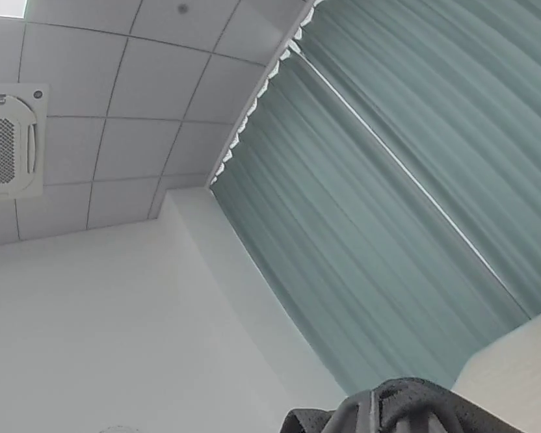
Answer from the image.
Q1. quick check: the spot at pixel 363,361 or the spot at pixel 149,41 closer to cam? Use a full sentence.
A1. Measured from the camera, the closer of the spot at pixel 363,361 and the spot at pixel 149,41 is the spot at pixel 149,41.

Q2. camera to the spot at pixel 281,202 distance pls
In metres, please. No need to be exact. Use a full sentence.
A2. From the lens, the spot at pixel 281,202 is about 2.8 m away.

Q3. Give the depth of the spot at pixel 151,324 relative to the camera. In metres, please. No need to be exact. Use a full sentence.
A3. The distance from the camera to the spot at pixel 151,324 is 2.7 m.

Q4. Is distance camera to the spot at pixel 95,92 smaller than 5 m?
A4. Yes

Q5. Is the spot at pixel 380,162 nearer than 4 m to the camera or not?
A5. Yes

